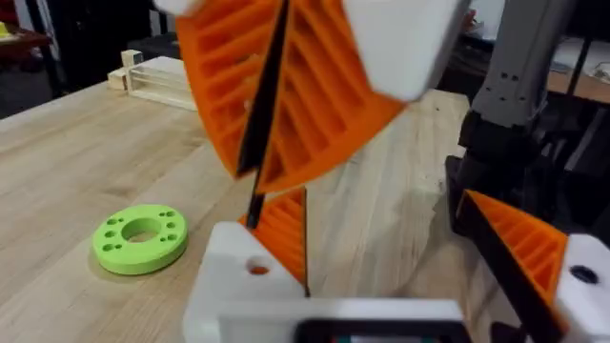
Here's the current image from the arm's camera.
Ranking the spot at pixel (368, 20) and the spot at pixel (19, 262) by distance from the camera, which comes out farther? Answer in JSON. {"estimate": "spot at pixel (19, 262)"}
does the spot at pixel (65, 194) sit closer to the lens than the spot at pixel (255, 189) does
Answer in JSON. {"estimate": false}
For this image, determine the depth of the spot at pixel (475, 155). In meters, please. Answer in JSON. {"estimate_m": 0.450}
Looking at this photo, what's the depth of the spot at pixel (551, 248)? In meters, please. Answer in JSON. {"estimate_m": 0.156}
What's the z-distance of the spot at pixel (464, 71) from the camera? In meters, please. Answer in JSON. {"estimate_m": 1.300}
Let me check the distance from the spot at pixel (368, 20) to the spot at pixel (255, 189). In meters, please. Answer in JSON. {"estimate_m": 0.076}
